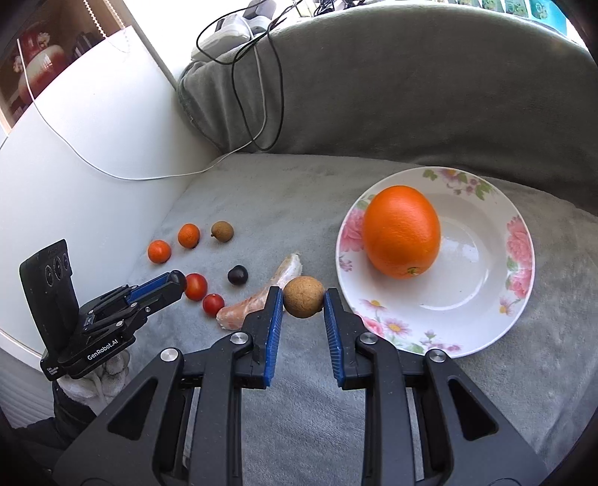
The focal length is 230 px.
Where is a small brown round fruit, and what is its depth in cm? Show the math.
Location: (304, 292)
Opposite edges: (300, 317), (305, 275)
Size in pixels = √((305 - 300)² + (317 - 275)²) = 42 px
Actual size ≈ 2.4 cm
Depth = focal length · actual size / size in pixels = 230 · 2.4 / 42 = 13.1 cm
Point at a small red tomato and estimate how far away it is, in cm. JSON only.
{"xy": [196, 291], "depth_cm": 25.0}
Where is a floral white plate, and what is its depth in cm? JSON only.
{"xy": [470, 297], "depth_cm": 14.6}
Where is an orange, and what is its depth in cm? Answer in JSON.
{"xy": [401, 225], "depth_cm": 14.6}
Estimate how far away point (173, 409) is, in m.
0.047
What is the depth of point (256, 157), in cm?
39.2
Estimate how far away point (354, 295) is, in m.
0.168
